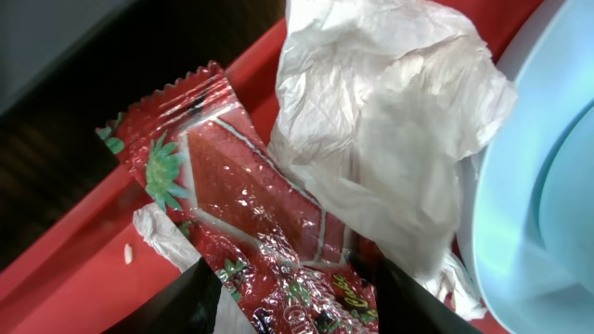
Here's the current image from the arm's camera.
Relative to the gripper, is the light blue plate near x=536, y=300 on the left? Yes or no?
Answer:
No.
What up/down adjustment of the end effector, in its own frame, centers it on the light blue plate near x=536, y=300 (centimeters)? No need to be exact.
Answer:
5 centimeters down.
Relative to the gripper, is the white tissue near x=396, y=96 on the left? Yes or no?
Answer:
No.
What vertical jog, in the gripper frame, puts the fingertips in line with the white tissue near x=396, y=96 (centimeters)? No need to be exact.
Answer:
5 centimeters up.
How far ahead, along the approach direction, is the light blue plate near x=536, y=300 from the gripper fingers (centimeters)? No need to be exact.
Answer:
About 4 centimeters.
